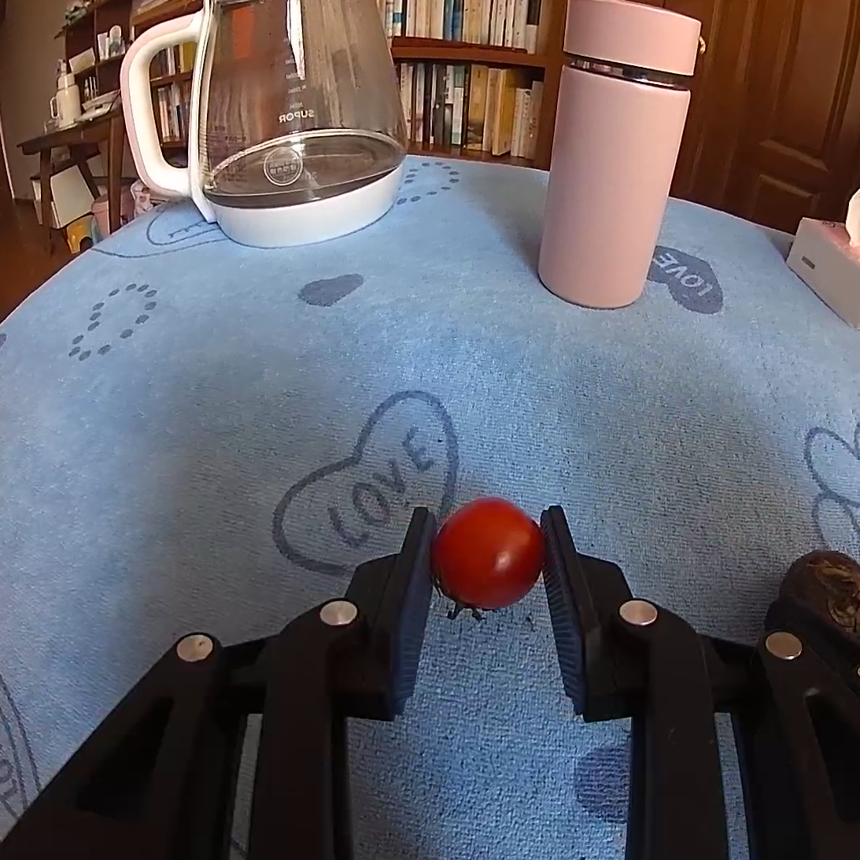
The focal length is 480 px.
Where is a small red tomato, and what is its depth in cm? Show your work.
Pixel: (490, 551)
Opposite edges: (444, 523), (530, 587)
Size in the image = sqrt((530 - 444)**2 + (587 - 523)**2) = 107 px
Actual size ~ 2.5 cm
Depth = focal length * actual size / size in the image = 480 * 2.5 / 107 = 11.2 cm
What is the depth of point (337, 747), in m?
0.052
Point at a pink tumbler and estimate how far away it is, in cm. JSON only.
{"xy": [630, 53], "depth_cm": 16.1}
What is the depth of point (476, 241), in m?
0.292
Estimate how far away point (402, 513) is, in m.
0.157
